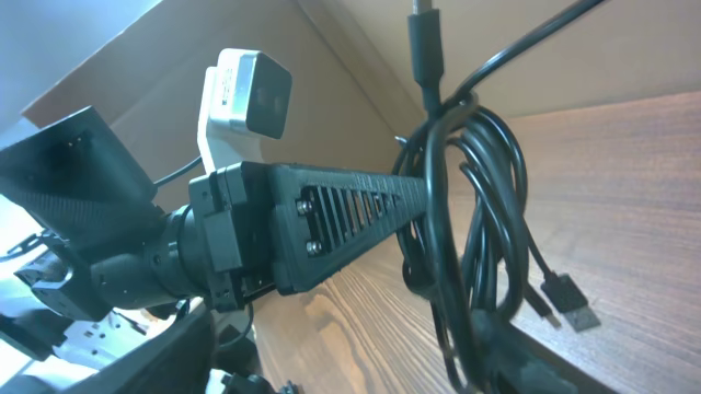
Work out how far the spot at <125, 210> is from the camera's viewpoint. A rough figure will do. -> 20cm.
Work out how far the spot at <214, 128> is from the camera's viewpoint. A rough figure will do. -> 20cm.
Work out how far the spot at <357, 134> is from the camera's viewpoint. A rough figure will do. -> 103cm.
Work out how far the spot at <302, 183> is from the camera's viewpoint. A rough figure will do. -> 18cm.
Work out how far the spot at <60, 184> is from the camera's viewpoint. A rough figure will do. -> 18cm.
